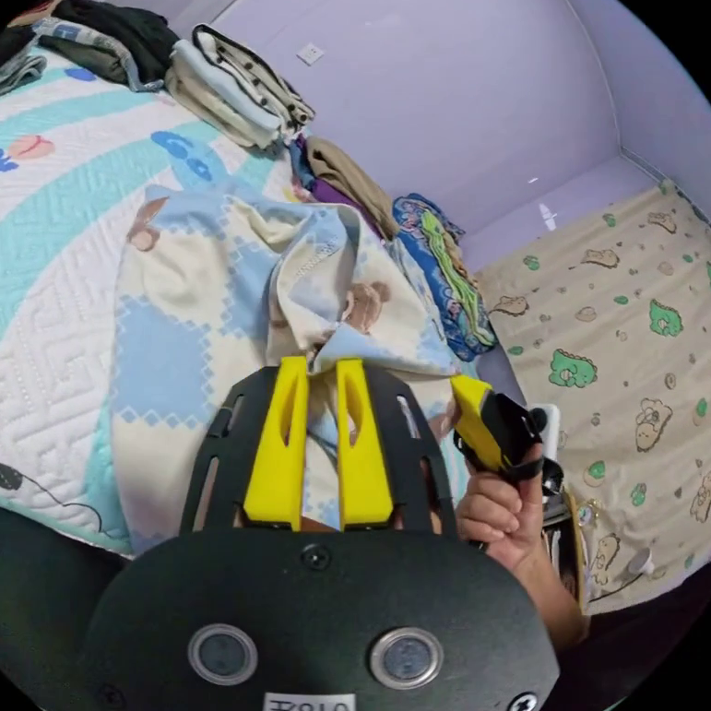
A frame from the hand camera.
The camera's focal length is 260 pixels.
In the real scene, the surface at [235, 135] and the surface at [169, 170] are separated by 12.5 inches, point to point.
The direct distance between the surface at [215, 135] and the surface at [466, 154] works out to 73.4 inches.
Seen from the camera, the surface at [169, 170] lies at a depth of 9.7 inches.
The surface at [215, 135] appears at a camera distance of 15.3 inches.
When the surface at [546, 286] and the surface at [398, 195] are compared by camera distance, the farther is the surface at [398, 195].
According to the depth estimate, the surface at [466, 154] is 58.6 inches from the camera.
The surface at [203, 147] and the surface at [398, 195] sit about 67.6 inches from each other.
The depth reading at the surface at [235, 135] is 17.0 inches.
